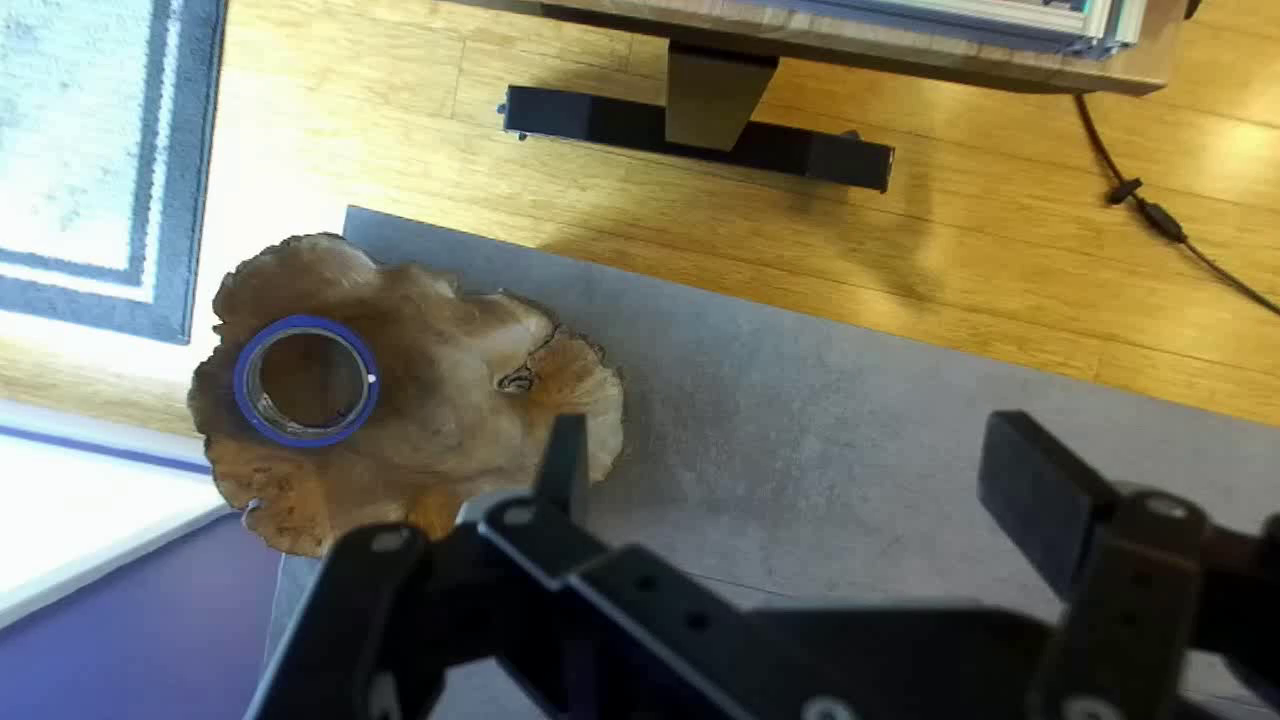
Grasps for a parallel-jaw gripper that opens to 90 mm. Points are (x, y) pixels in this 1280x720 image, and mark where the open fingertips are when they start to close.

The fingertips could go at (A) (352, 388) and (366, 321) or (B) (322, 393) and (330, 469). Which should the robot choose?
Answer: B

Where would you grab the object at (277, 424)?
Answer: [[323, 409], [338, 454]]

